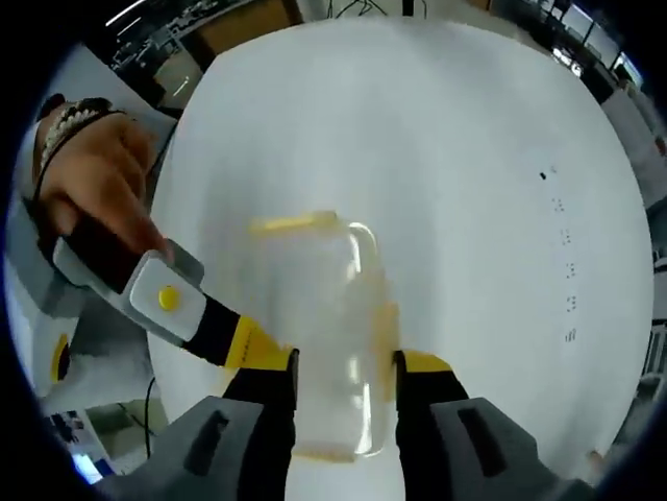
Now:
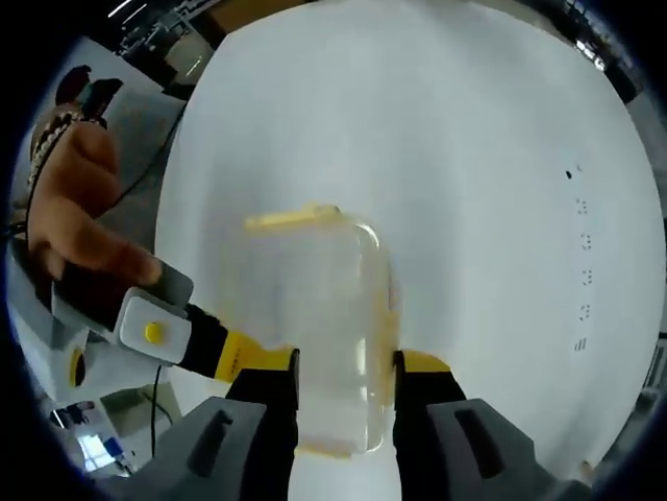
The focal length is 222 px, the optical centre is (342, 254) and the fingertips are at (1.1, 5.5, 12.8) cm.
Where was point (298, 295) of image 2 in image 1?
[298, 298]
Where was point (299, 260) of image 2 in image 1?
[297, 263]
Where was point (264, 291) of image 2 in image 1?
[262, 295]
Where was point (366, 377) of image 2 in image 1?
[366, 378]
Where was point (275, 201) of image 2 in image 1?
[269, 209]
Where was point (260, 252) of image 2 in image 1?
[260, 254]
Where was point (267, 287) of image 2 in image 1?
[267, 288]
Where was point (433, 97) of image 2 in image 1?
[415, 113]
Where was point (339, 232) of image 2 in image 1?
[337, 236]
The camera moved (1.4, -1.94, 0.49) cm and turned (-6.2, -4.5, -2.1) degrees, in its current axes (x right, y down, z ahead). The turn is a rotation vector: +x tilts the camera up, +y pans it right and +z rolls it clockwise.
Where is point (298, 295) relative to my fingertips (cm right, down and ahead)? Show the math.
In image 1: (298, 298)
Lens distortion: small
With the camera's turn undone = (298, 298) rotated by (6.2, 4.5, 2.1) degrees = (315, 272)
Shift in y = 272 - 295 = -23 px
Pixels from centre = 272 - 254 = 18 px
Depth = (focal length × move down - pixels from centre × move ahead) / shift = (222 × (-1.94) - 18 × 0.49) / (-23) = (-430.68 - 8.82) / (-23) = -439.5 / (-23) = 19.1 cm
Right of the camera ≈ -3.9 cm
Down from the camera ≈ 3.7 cm
Offset = (right, down, depth) - fingertips = (-3.9, 3.7, 19.1) - (1.1, 5.5, 12.8) = (-5.0, -1.8, 6.3) cm
Would the fingertips close on that exact spot? no
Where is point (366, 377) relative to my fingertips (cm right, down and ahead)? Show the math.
In image 1: (366, 378)
Lens distortion: large, but it has little effect on this depth
With the camera's turn undone = (366, 378) rotated by (6.2, 4.5, 2.1) degrees = (378, 350)
Shift in y = 350 - 377 = -27 px
Pixels from centre = 350 - 254 = 96 px
Depth = (focal length × move down - pixels from centre × move ahead) / shift = (222 × (-1.94) - 96 × 0.49) / (-27) = (-430.68 - 47.04) / (-27) = -477.72 / (-27) = 17.7 cm
Right of the camera ≈ 2.1 cm
Down from the camera ≈ 11.1 cm
Offset = (right, down, depth) - fingertips = (2.1, 11.1, 17.7) - (1.1, 5.5, 12.8) = (1.0, 5.6, 4.9) cm
Would the fingertips close on that exact spot? no
